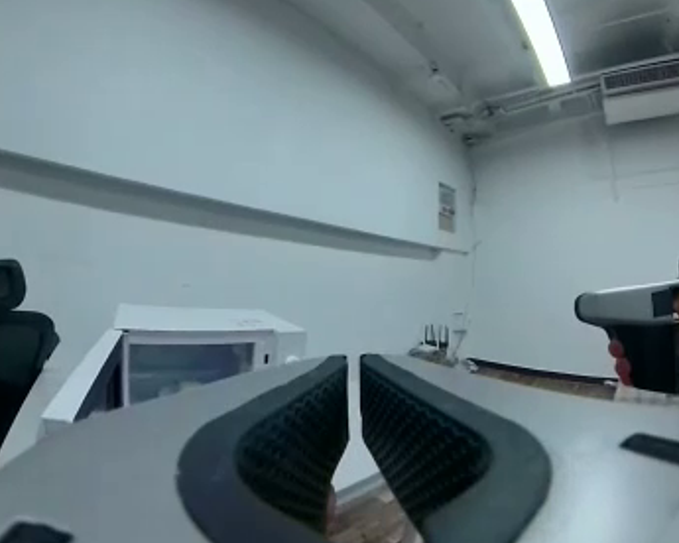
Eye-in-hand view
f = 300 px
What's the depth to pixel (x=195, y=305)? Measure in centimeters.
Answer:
~164.5 cm
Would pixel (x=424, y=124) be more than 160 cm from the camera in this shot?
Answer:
yes
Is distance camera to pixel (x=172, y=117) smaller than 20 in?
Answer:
no
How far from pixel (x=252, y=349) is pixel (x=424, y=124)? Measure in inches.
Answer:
~117.5 in
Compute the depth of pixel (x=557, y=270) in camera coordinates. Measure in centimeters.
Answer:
~290.1 cm
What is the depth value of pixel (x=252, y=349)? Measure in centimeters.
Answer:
~70.9 cm
